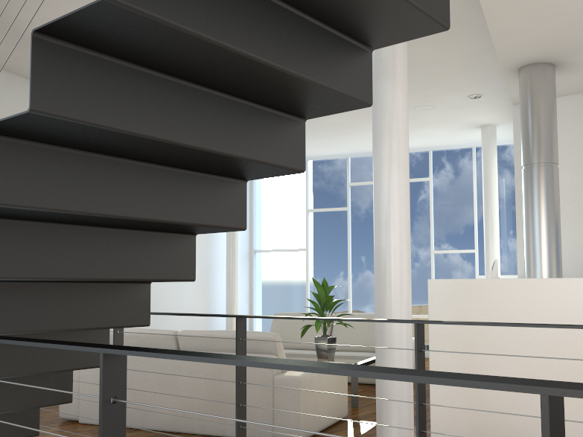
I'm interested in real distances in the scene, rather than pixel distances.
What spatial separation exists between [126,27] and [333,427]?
2959 millimetres

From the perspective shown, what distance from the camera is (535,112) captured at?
4121 mm

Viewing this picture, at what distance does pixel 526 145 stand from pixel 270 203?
4.71 m

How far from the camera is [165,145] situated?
1661 mm

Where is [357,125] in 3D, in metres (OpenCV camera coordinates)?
(0.65, -0.92, 6.55)

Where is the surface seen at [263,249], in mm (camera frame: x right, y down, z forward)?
(-363, 403, 8467)

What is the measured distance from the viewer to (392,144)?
2660 millimetres

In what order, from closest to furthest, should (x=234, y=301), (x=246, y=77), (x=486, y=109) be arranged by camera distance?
(x=246, y=77)
(x=486, y=109)
(x=234, y=301)

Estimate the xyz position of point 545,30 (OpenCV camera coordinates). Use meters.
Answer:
(1.38, -1.03, 3.63)

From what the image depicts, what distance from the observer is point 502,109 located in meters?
6.00

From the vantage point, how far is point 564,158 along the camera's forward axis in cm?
483

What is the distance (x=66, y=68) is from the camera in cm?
142

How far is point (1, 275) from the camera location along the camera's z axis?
69.8 inches

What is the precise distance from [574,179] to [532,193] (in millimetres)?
887

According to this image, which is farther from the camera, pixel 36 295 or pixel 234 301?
pixel 234 301

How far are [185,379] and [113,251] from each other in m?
1.77

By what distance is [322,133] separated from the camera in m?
6.89

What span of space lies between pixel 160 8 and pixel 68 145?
514 millimetres

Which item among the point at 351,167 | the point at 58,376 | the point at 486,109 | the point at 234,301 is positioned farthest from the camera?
the point at 351,167

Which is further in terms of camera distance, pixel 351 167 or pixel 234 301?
pixel 351 167

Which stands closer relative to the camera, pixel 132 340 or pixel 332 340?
pixel 132 340

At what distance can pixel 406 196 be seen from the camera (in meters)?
2.66

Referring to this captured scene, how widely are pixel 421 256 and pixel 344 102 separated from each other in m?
6.05
